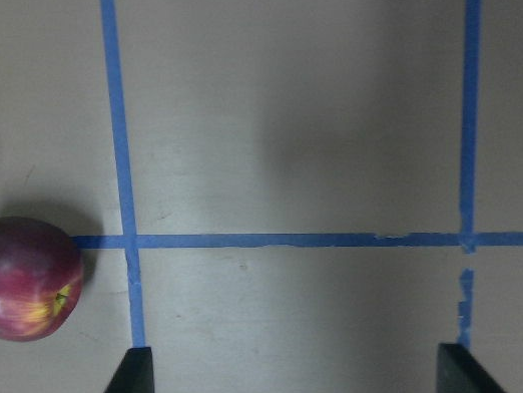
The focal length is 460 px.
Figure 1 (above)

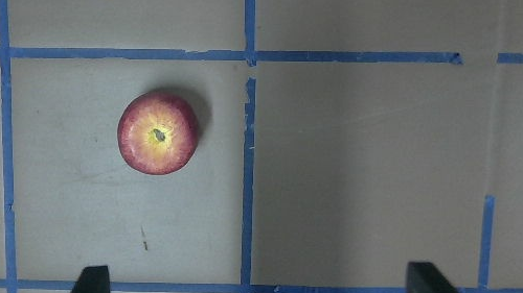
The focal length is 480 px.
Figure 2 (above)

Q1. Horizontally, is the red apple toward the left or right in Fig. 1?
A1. Left.

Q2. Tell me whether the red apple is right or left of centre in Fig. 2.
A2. Left.

